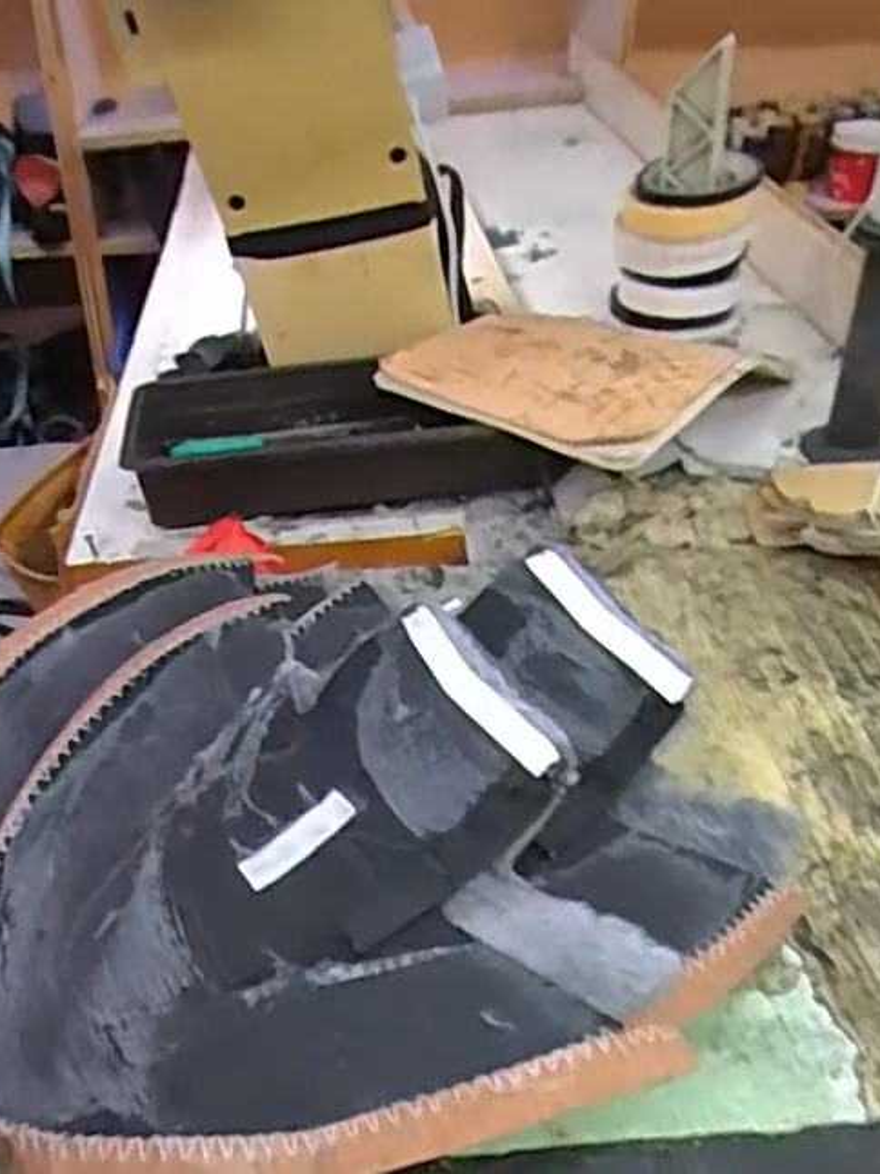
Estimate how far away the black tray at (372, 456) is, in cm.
68.6
